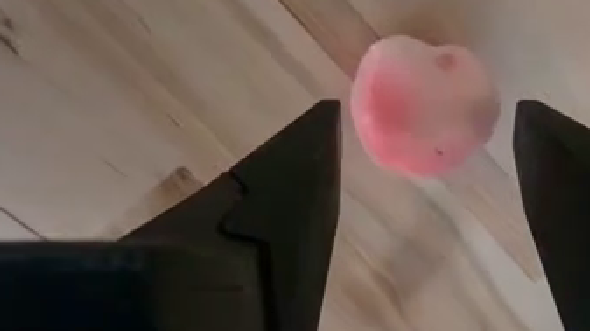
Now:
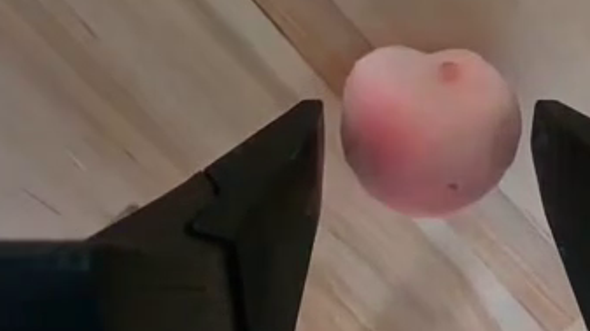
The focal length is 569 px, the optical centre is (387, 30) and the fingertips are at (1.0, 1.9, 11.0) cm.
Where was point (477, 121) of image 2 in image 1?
[465, 100]
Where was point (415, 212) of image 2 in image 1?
[414, 175]
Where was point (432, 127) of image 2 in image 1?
[427, 106]
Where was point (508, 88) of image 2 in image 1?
[489, 72]
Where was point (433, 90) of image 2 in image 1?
[431, 76]
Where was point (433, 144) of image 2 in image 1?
[428, 119]
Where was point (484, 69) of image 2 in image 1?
[472, 59]
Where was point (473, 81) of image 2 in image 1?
[465, 69]
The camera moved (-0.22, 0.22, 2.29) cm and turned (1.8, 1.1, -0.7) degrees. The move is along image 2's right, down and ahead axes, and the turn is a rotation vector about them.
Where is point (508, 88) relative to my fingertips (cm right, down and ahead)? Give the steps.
Same point in image 1: (489, 72)
Lens distortion: small
With the camera's turn undone = (489, 72) rotated by (-1.8, -1.1, 0.7) degrees = (477, 91)
Disparity in x = 477 - 508 = -31 px
Pixels from centre = 477 - 387 = 90 px
Depth = (focal length * move right - pixels from centre * move ahead) / disparity = (569 * (-0.22) - 90 * 2.29) / (-31) = (-125.18 - 206.1) / (-31) = -331.28 / (-31) = 10.7 cm
Right of the camera = (x - centre x) * depth / focal length = (508 - 387) * 10.7 / 569 = 2.3 cm
Down from the camera = (y - centre y) * depth / focal length = (88 - 30) * 10.7 / 569 = 1.1 cm
Offset = (right, down, depth) - fingertips = (2.3, 1.1, 10.7) - (1.0, 1.9, 11.0) = (1.3, -0.8, -0.3) cm
Would closing now pinch that exact spot? yes
